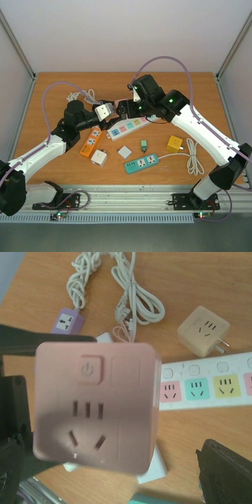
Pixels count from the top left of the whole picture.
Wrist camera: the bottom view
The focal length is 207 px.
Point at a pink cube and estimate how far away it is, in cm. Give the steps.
Pixel: (96, 404)
Edge pixels: (99, 343), (99, 468)
Span in the image = 468 − 343 = 125 px
Real span ≈ 5.5 cm
Depth = focal length × real span / span in the image = 207 × 5.5 / 125 = 9.1 cm
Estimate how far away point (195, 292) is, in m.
0.388
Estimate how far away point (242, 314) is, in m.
0.349
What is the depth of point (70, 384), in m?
0.097
